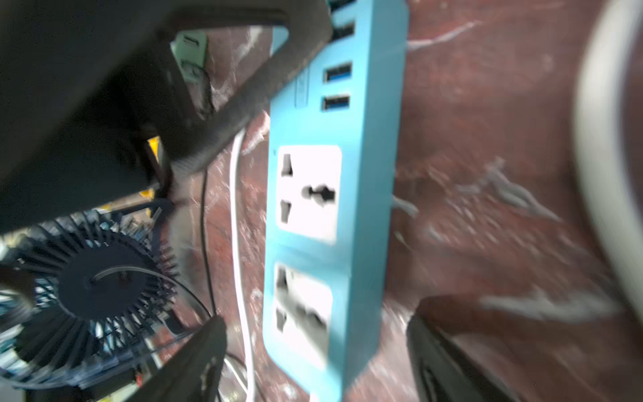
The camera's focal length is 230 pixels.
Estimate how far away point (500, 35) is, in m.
0.075
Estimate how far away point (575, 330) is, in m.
0.068
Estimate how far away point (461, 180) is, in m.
0.084
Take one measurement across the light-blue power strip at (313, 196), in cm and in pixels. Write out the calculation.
True size ≈ 5.5 cm
Opposite edges: (267, 192), (391, 203)
Size in the image = √((391 − 267)² + (203 − 192)²) = 124 px
